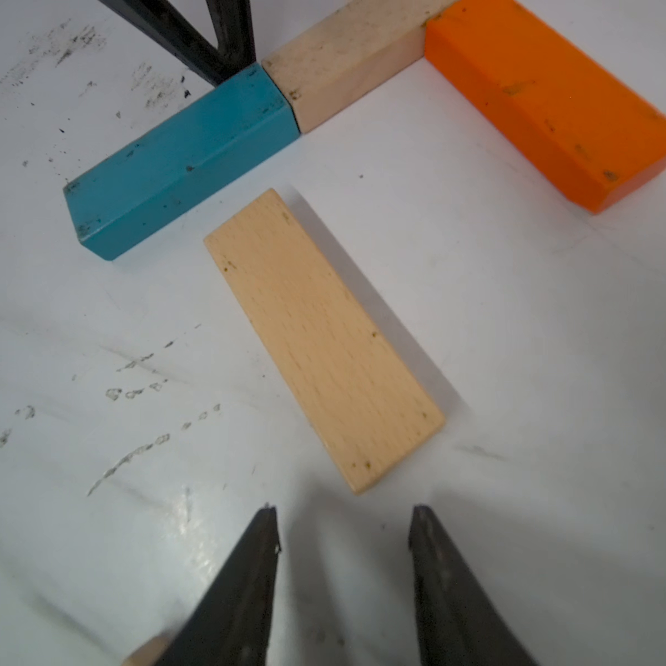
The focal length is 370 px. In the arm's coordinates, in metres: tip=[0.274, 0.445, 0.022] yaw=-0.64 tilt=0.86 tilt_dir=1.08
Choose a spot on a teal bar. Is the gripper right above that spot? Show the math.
Teal bar: pixel (170, 170)
Spot straight below the gripper: (346, 528)
Error right in the image ≈ -0.062 m
Error up in the image ≈ 0.108 m
Image right, in the arm's axes = (cos(yaw), sin(yaw)) = (cos(-0.64), sin(-0.64)) = (0.802, -0.597)
Image up, in the arm's axes = (-sin(yaw), cos(yaw)) = (0.597, 0.802)
Move = error right · image right + error up · image up = -0.062 · (0.802, -0.597) + 0.108 · (0.597, 0.802) = (0.015, 0.124) m
Target = tip + move = (0.274, 0.445) + (0.015, 0.124) = (0.289, 0.569) m
Length of the move = √(0.015² + 0.124²) = 0.125 m
Lined up (within 0.02 m)? 0.125 ≥ 0.02, so no
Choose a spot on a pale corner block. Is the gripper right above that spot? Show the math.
Pale corner block: pixel (366, 43)
Spot straight below the gripper: (346, 528)
Error right in the image ≈ 0.010 m
Error up in the image ≈ 0.152 m
Image right, in the arm's axes = (cos(yaw), sin(yaw)) = (cos(-0.64), sin(-0.64)) = (0.802, -0.597)
Image up, in the arm's axes = (-sin(yaw), cos(yaw)) = (0.597, 0.802)
Move = error right · image right + error up · image up = 0.010 · (0.802, -0.597) + 0.152 · (0.597, 0.802) = (0.099, 0.116) m
Target = tip + move = (0.274, 0.445) + (0.099, 0.116) = (0.373, 0.561) m
Length of the move = √(0.099² + 0.116²) = 0.153 m
Lined up (within 0.02 m)? 0.153 ≥ 0.02, so no
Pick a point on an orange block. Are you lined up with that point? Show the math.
Orange block: pixel (595, 137)
Spot straight below the gripper: (346, 528)
Error right in the image ≈ 0.077 m
Error up in the image ≈ 0.101 m
Image right, in the arm's axes = (cos(yaw), sin(yaw)) = (cos(-0.64), sin(-0.64)) = (0.802, -0.597)
Image up, in the arm's axes = (-sin(yaw), cos(yaw)) = (0.597, 0.802)
Move = error right · image right + error up · image up = 0.077 · (0.802, -0.597) + 0.101 · (0.597, 0.802) = (0.122, 0.035) m
Target = tip + move = (0.274, 0.445) + (0.122, 0.035) = (0.396, 0.480) m
Length of the move = √(0.122² + 0.035²) = 0.127 m
Lined up (within 0.02 m)? 0.127 ≥ 0.02, so no
